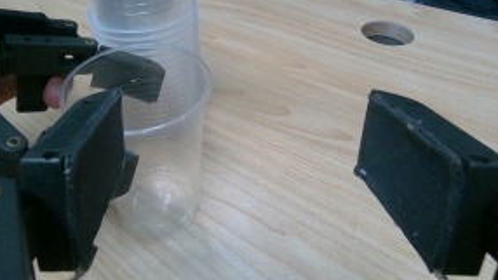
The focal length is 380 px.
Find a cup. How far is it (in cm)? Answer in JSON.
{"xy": [161, 200], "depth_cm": 19.2}
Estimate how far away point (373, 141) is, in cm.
9.3
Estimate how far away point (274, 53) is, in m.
0.364
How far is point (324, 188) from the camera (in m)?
0.239
